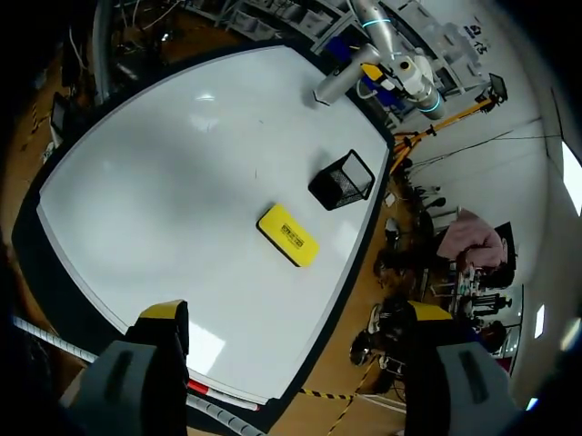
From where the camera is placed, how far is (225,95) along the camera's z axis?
0.32 metres

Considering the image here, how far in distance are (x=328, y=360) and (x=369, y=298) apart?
66.7cm

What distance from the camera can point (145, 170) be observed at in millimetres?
222

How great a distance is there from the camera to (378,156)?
58.9 centimetres

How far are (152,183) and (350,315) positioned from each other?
1.57 meters

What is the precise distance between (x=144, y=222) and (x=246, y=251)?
0.17 m

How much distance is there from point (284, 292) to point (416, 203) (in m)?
2.85

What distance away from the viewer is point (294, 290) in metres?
0.32

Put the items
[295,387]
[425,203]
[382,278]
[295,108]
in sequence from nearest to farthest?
[295,387] → [295,108] → [382,278] → [425,203]

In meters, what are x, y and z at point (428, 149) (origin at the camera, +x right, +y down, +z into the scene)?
(1.747, -0.963, 1.942)

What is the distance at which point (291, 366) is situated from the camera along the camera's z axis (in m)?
0.28

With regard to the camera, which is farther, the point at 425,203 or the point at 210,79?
the point at 425,203

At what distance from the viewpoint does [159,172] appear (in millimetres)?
235

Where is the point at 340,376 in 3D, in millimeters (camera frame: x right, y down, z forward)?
(379, 1309, 1207)

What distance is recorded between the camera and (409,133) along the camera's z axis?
1695 millimetres

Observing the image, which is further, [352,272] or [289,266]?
[352,272]

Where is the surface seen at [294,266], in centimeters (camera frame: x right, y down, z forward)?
(-0.3, 7.6, 32.7)

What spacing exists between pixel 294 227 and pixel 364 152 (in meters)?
0.39

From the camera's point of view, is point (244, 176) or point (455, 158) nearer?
point (244, 176)

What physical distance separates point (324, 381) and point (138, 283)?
1557 mm

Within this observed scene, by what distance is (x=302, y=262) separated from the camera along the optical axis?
12.14 inches

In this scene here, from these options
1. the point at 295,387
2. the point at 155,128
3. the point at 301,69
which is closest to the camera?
the point at 155,128

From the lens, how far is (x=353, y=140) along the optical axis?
524 millimetres
